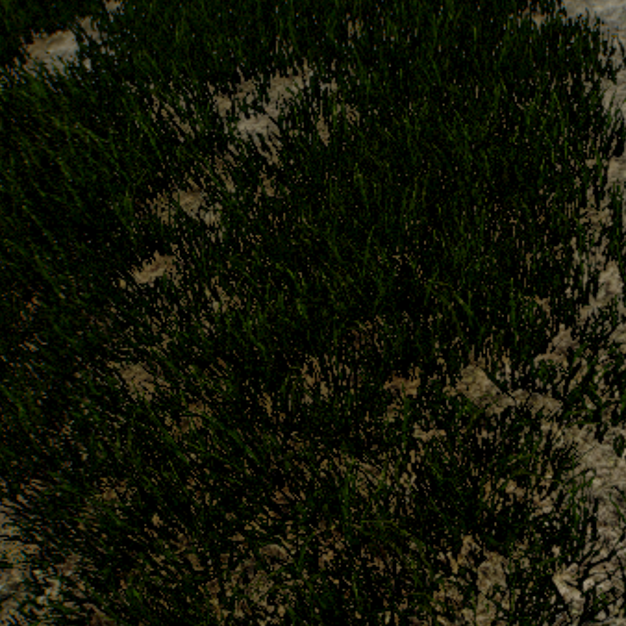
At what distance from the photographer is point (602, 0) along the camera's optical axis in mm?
6839

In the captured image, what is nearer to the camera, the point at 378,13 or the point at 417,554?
the point at 417,554

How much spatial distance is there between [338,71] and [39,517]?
16.5 feet

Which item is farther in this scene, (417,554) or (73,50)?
(73,50)

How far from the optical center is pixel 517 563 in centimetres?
248

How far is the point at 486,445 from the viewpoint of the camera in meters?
3.09

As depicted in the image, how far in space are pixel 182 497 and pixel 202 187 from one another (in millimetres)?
3453

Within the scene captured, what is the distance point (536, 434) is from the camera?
3321 mm

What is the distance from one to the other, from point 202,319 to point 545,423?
268 cm

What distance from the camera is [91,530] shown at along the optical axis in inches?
139

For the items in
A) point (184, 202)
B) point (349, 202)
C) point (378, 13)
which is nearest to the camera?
point (349, 202)

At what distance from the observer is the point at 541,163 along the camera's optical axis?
14.6 ft

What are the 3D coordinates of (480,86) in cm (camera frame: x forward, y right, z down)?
(577, 167, -220)

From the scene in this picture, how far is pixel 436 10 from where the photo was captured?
24.0 feet

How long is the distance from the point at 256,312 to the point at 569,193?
102 inches

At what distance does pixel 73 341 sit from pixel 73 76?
443cm

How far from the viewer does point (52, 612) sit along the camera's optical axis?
10.5 feet

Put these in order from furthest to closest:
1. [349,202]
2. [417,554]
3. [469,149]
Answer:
[469,149]
[349,202]
[417,554]

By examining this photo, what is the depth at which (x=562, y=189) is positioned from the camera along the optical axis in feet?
14.7

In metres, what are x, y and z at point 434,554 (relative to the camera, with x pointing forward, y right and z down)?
(2.84, 0.62, 1.22)

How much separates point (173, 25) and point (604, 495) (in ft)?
24.8

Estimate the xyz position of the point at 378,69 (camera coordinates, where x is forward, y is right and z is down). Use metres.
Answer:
(6.59, 0.77, -2.62)

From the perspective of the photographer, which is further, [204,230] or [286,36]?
[286,36]
